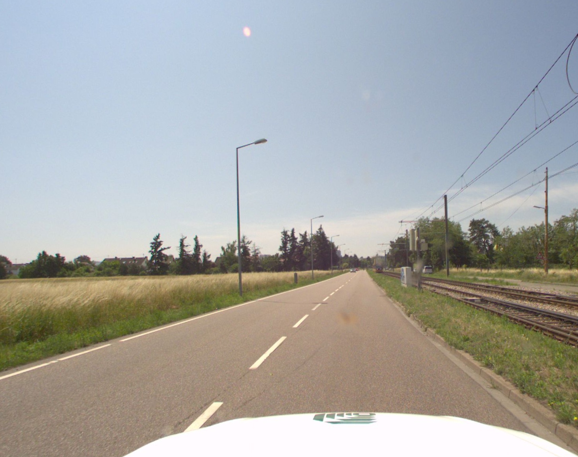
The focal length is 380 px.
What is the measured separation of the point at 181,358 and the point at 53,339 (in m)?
2.96

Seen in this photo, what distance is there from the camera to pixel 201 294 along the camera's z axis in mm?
18786

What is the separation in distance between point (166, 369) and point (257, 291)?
64.8 feet

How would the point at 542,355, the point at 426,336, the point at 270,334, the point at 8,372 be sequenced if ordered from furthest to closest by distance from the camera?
the point at 270,334
the point at 426,336
the point at 8,372
the point at 542,355

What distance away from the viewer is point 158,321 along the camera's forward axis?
37.9 feet

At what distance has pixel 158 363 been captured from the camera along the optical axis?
6602 mm

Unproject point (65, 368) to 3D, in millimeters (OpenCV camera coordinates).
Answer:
(-3606, 2282, 6598)

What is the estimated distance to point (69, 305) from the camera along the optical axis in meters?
10.5

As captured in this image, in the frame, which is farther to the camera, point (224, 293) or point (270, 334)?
point (224, 293)

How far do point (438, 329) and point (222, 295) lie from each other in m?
14.8

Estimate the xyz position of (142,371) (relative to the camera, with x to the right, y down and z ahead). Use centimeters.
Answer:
(-223, 220, 607)

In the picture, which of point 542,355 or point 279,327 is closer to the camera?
point 542,355

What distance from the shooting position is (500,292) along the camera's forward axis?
20.5 meters

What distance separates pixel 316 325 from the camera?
34.4 ft

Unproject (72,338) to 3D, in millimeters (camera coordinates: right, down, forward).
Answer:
(-4751, 2451, 9038)

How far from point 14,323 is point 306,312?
811cm

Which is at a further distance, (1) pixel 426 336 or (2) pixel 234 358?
(1) pixel 426 336

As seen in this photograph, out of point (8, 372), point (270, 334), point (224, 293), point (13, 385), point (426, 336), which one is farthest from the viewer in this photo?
point (224, 293)

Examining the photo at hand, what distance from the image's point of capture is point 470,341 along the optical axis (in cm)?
648

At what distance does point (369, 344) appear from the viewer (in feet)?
24.7

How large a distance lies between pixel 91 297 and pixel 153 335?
8.78 ft

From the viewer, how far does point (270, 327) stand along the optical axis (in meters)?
10.4

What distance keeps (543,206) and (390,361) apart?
40070mm
